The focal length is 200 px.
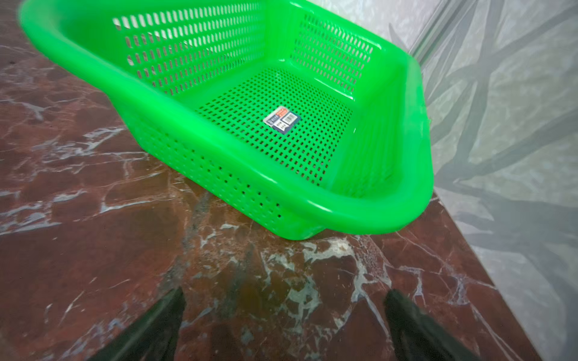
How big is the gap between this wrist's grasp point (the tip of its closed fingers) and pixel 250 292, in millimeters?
61

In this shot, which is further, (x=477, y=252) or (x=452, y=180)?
(x=452, y=180)

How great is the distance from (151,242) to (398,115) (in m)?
0.224

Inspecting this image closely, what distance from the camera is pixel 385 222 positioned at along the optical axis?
9.0 centimetres

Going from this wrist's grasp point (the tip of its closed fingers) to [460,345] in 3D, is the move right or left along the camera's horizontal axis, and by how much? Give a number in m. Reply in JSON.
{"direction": "right", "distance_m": 0.056}

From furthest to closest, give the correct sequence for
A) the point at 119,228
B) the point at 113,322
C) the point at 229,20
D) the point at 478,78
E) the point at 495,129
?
the point at 478,78
the point at 495,129
the point at 229,20
the point at 119,228
the point at 113,322

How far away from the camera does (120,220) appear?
5.96 inches

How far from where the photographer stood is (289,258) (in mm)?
169

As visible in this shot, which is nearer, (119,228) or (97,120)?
(119,228)

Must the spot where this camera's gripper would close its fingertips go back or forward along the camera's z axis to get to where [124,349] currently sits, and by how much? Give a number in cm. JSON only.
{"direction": "back", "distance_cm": 3.3}

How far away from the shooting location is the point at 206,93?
0.264 metres

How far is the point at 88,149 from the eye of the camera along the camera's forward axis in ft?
0.589

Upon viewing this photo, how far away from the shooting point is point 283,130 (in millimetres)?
264

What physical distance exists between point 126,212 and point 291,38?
362 mm

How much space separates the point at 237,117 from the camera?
253 mm

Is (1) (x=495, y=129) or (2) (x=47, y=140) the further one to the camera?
(1) (x=495, y=129)

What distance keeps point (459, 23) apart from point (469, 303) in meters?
0.424

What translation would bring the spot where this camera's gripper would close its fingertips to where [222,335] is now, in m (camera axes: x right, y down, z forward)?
(-0.036, 0.040, 0.033)

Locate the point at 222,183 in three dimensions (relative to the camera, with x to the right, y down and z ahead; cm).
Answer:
(-4.3, 0.1, 14.8)

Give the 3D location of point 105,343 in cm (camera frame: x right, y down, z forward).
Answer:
(-9.7, 8.3, 11.1)

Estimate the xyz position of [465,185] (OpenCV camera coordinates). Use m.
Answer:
(0.293, 0.006, 0.323)

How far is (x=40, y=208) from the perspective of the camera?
142mm

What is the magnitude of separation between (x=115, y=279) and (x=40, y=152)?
0.127 m

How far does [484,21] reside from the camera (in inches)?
12.65

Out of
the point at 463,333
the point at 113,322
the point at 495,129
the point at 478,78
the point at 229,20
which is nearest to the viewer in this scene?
the point at 113,322

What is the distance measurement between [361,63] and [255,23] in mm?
184

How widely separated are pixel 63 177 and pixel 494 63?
1.757 ft
